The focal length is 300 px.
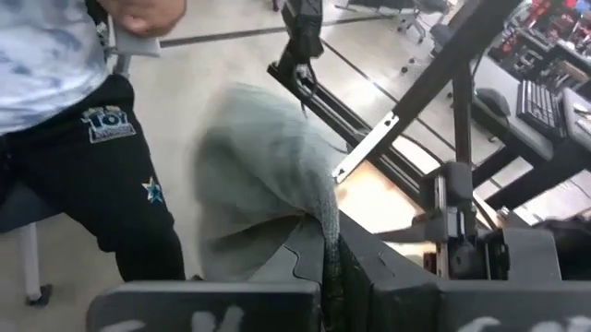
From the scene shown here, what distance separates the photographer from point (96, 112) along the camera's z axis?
638 mm

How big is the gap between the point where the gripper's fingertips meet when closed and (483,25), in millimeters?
428

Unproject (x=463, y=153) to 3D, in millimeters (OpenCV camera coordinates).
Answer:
(271, -22, 486)

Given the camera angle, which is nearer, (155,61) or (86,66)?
(86,66)

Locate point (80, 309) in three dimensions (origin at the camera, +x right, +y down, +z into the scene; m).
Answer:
(-0.675, 0.446, 0.931)

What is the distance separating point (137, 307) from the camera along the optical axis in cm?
3.6

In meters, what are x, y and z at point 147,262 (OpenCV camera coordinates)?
(-0.351, 0.225, 0.702)

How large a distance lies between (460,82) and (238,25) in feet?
7.960

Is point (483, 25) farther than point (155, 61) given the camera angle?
No

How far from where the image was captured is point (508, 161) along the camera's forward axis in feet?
3.920

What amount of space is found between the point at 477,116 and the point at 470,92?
1.848 ft

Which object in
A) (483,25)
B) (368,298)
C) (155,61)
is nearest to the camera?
(368,298)

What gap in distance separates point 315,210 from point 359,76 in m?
2.884

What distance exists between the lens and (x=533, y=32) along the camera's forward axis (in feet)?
9.358

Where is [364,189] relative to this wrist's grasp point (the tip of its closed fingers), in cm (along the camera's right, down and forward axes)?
(11.0, 2.1, 42.3)

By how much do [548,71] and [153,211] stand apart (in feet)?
11.406

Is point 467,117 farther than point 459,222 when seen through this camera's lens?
Yes

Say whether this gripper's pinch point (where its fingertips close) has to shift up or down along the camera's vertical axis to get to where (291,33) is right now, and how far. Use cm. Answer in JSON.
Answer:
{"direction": "up", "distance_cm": 26.8}

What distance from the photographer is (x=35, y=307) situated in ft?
2.928

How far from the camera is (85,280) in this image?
3.213ft

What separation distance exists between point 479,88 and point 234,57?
1703mm

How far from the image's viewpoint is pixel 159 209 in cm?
69.8

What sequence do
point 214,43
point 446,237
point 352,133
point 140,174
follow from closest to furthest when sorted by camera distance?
point 446,237 → point 352,133 → point 140,174 → point 214,43

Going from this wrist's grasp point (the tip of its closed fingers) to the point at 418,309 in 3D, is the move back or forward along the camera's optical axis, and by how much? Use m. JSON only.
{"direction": "back", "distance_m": 0.067}

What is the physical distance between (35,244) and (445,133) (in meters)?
2.771

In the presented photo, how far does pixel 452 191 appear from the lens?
0.922 ft

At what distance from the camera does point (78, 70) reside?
1.936 feet
